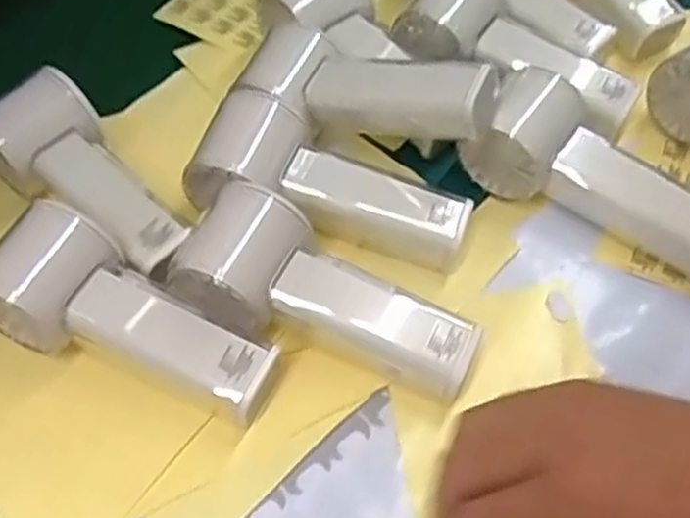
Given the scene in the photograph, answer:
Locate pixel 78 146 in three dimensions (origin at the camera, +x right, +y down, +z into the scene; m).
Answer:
(-0.148, -0.063, 0.425)

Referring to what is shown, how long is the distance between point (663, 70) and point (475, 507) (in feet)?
0.996

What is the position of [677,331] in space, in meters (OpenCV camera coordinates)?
(0.171, 0.037, 0.398)

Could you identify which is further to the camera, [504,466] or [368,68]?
[368,68]

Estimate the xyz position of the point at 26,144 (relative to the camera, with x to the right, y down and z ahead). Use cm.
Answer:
(-17.4, -6.3, 41.8)

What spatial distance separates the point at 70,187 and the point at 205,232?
9.9 cm

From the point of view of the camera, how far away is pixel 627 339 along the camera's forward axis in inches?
15.53

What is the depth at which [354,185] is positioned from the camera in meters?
0.416

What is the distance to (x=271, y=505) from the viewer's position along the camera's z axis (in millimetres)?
350

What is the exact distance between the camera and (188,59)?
513 mm

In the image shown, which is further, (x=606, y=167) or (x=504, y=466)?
(x=606, y=167)

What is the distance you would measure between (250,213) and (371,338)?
3.30 inches

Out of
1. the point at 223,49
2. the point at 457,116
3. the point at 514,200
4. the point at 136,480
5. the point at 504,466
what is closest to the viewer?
the point at 504,466

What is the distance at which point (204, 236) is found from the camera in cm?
36.8

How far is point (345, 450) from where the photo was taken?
36.4 centimetres

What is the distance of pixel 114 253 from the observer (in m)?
0.380

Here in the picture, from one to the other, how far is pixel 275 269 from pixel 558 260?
16.0 centimetres

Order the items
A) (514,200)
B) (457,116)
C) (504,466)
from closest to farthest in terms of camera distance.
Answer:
(504,466), (457,116), (514,200)

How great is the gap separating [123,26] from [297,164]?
4.602 ft

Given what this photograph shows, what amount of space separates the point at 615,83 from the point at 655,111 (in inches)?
1.39

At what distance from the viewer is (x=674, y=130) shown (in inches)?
18.63

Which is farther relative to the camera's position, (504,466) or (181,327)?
(181,327)

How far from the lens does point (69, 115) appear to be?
0.430m
